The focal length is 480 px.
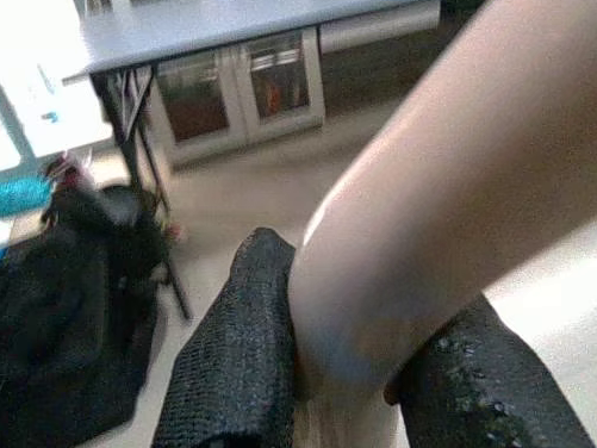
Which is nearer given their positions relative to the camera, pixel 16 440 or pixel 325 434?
pixel 325 434

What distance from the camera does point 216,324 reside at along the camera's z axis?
63 mm

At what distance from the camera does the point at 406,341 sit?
6.5 cm

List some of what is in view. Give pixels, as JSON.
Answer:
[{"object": "pale handle", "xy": [473, 161]}]

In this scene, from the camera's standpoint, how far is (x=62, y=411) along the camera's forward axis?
93.6 cm

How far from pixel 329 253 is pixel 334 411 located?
0.028 m

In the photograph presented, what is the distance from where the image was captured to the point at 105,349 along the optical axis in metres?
0.944

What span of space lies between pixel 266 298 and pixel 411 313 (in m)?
0.019

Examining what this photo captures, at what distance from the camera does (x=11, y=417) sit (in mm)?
900

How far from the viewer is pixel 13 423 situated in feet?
2.979

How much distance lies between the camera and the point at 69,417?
3.110 feet

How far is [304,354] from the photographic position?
69mm

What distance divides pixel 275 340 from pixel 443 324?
0.072ft

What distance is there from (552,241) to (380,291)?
24 mm

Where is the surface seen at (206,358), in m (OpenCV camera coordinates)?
(-0.011, 0.016, 0.059)

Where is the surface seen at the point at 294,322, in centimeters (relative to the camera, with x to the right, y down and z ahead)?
(0.0, 1.4, 6.9)

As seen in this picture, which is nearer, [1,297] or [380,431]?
[380,431]

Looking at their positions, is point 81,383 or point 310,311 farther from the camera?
point 81,383
